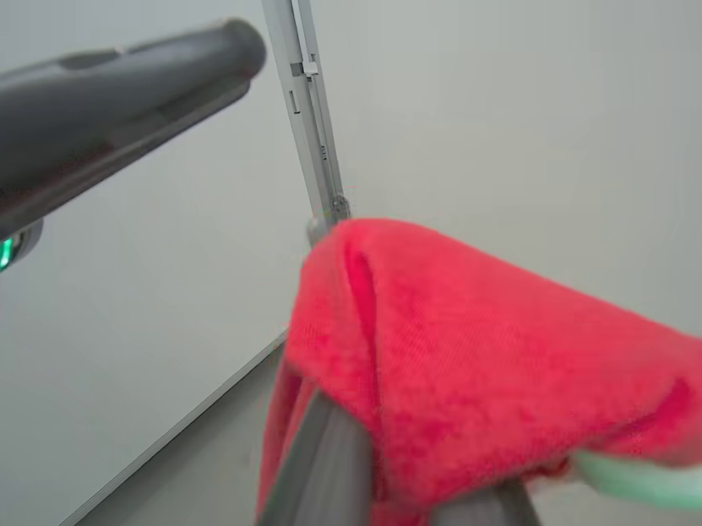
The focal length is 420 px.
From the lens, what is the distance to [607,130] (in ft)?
1.596

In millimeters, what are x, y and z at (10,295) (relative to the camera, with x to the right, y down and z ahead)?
(-344, 33, 438)

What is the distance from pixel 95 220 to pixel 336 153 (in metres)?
0.424

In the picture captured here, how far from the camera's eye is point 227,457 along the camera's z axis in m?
0.672

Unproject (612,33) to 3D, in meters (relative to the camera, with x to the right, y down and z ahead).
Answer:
(0.295, -0.261, 0.432)

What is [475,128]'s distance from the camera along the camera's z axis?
591 mm

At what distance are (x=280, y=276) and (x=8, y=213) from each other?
25.76 inches

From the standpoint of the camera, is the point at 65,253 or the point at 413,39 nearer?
the point at 65,253

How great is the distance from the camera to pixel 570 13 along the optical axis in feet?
1.459

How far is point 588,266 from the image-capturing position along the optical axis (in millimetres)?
591

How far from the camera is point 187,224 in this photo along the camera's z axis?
1.872 ft

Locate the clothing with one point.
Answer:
(485, 349)

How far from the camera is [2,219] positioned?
74 millimetres

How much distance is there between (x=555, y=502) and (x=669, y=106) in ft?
1.644

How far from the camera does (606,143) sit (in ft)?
1.619

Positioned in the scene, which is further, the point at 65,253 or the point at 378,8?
the point at 378,8

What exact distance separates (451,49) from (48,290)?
572 mm

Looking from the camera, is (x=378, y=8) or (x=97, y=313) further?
(x=378, y=8)
